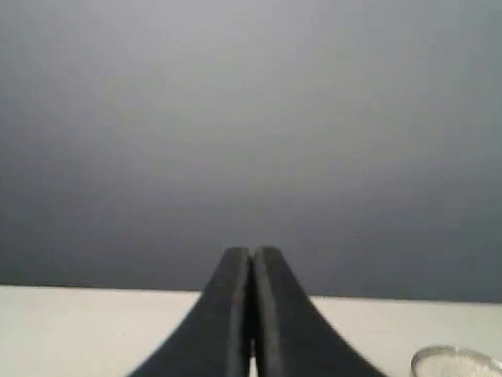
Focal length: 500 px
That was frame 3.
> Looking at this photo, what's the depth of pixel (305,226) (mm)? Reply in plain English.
Maybe 1044 millimeters.
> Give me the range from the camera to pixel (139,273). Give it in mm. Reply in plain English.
It's about 1025 millimeters away.
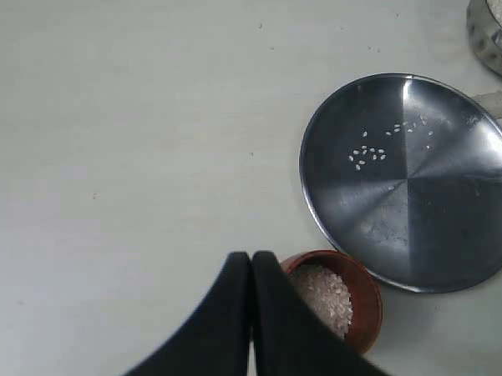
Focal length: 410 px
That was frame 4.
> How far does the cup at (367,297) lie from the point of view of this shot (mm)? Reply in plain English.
Maybe 282 millimeters.
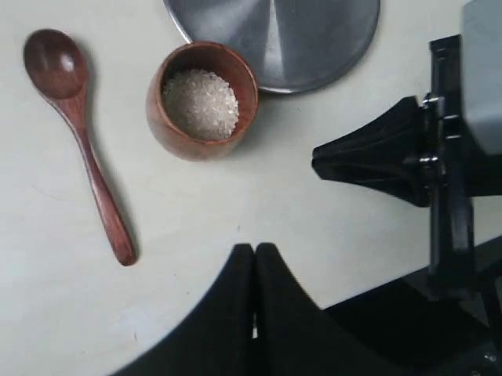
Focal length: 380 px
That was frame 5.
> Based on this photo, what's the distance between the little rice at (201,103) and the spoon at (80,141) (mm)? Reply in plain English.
About 92 millimeters.
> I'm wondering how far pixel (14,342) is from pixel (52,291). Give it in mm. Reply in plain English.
That's roughly 39 millimeters.
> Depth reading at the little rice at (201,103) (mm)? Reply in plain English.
It's 286 millimeters away.
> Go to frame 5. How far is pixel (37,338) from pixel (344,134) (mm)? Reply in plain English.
It's about 291 millimeters.
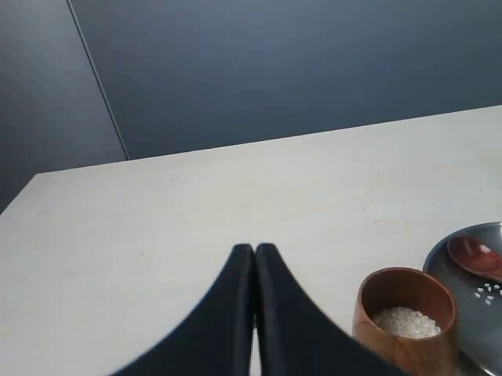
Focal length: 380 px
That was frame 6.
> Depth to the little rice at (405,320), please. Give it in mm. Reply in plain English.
That's 314 millimeters.
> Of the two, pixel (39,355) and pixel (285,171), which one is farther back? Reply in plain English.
Pixel (285,171) is farther.
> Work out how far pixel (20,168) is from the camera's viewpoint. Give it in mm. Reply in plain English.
Approximately 967 millimeters.
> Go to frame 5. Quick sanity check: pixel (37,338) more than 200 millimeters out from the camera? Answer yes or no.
Yes
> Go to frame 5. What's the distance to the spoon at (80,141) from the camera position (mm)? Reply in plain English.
About 286 millimeters.
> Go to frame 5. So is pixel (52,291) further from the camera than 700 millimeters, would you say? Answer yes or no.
No
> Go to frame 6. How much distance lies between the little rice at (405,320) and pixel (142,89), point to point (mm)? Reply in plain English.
Roughly 767 millimeters.
